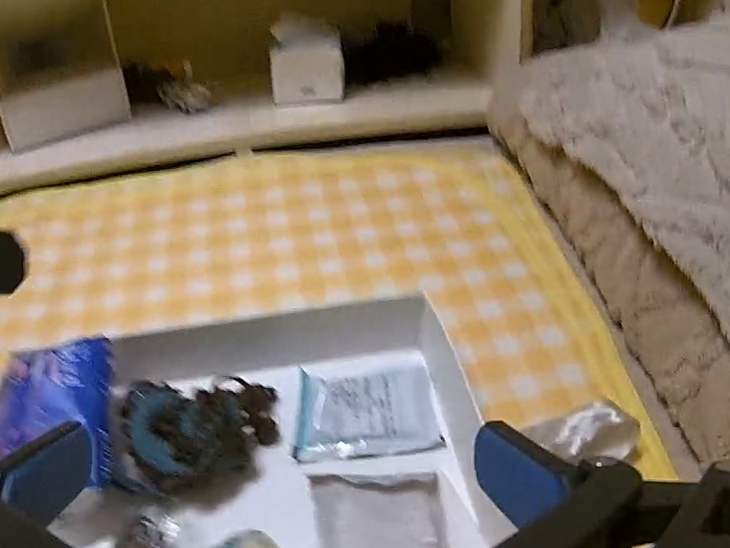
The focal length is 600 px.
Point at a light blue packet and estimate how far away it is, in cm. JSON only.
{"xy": [366, 403], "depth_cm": 39.8}
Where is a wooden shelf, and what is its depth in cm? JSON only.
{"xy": [222, 10], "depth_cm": 81.0}
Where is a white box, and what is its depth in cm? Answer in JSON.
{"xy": [443, 343], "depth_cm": 39.2}
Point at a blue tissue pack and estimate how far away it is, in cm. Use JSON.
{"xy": [54, 391], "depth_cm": 36.3}
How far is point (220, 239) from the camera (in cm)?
57.1
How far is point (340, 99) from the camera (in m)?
0.731
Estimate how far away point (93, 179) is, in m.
0.701
